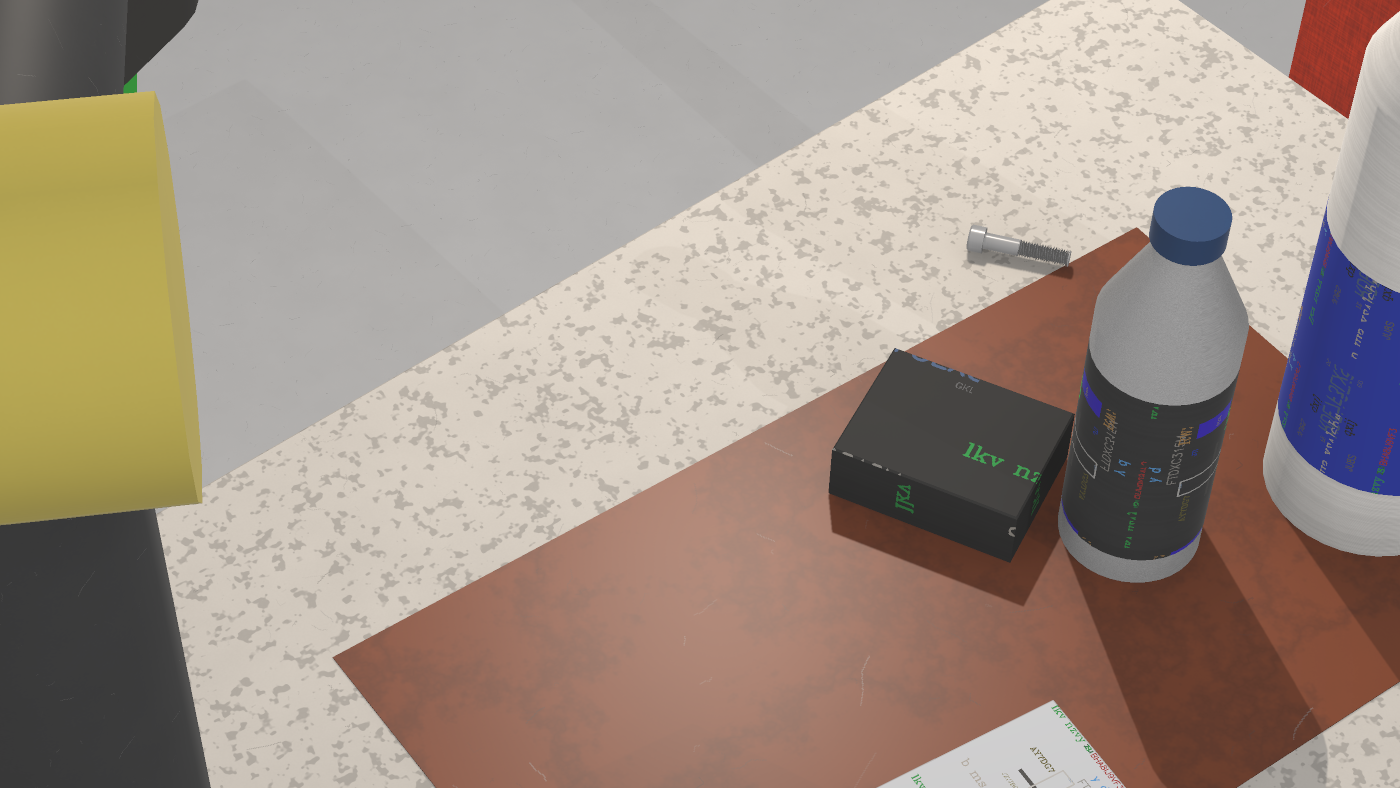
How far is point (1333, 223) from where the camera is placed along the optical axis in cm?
116.6

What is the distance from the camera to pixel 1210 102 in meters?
1.452

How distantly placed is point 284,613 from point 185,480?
62.7 cm

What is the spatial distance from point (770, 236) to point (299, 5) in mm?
1157

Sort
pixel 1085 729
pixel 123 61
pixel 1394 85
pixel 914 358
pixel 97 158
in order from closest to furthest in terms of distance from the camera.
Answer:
pixel 97 158
pixel 123 61
pixel 1394 85
pixel 1085 729
pixel 914 358

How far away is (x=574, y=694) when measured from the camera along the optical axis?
1.203 meters

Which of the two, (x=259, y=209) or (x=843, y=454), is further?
(x=259, y=209)

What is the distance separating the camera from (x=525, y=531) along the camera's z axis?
126.0 cm

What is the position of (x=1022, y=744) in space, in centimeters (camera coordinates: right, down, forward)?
(11.4, 12.3, 104.3)

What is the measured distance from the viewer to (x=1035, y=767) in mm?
1037

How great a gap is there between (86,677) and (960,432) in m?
0.626

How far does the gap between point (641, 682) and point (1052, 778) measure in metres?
0.228

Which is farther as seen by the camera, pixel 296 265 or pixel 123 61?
pixel 296 265

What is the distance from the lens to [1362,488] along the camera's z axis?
1232 mm

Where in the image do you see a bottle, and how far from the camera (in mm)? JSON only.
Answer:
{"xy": [1155, 396], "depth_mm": 1163}

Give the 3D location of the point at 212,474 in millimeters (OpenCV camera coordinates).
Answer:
(-347, 57, 2109)

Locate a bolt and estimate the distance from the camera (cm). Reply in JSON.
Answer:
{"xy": [1013, 246], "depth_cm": 136.8}

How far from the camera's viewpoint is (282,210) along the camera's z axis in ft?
7.512

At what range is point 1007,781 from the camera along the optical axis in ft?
3.388
